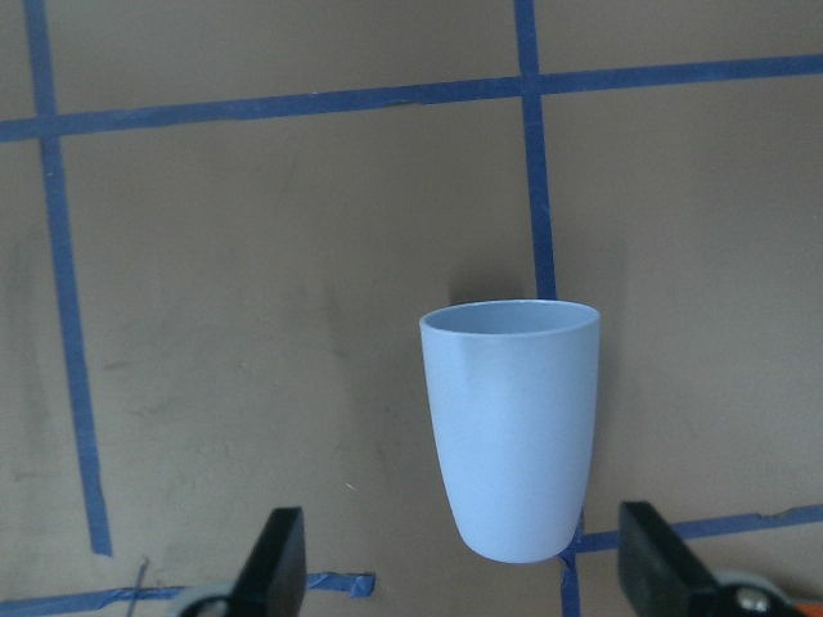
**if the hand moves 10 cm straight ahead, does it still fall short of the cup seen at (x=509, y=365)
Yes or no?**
no

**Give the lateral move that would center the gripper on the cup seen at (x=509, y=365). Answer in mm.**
right 25 mm

